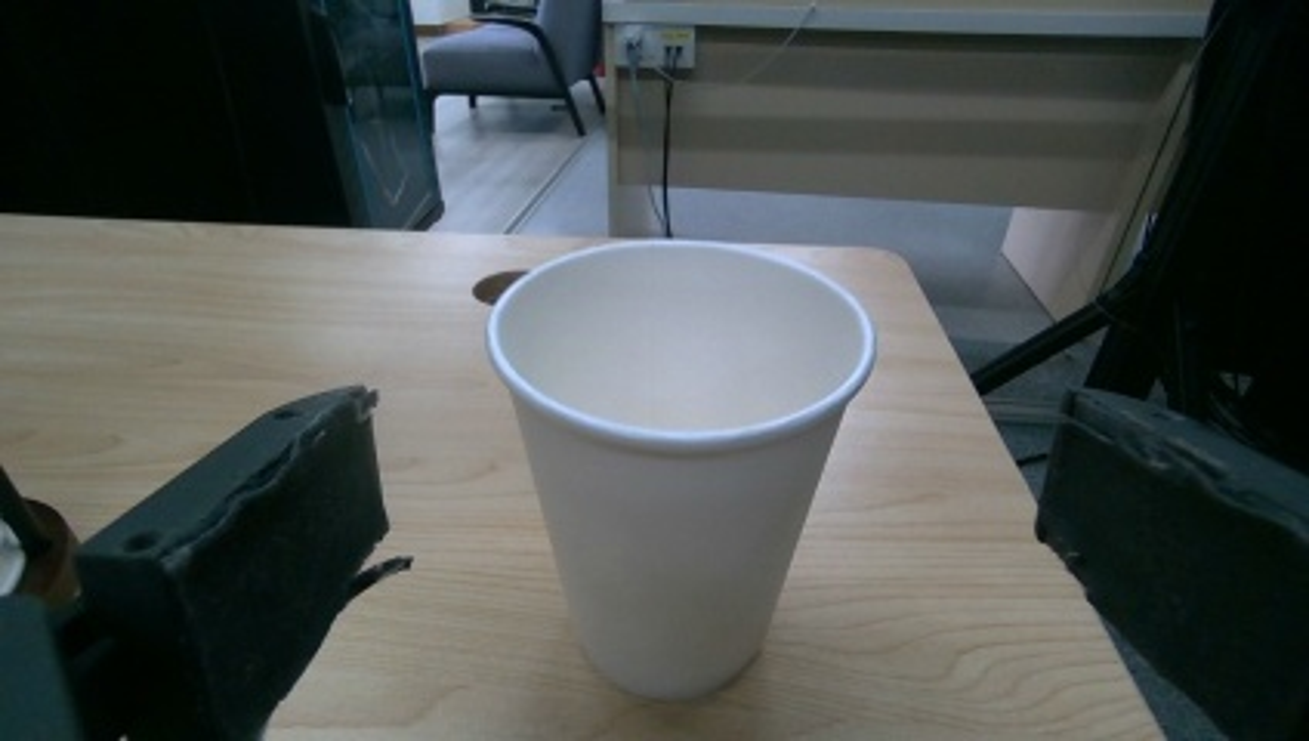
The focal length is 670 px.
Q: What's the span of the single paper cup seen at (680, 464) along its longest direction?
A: Around 11.1cm.
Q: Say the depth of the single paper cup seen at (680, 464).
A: Around 12.5cm.
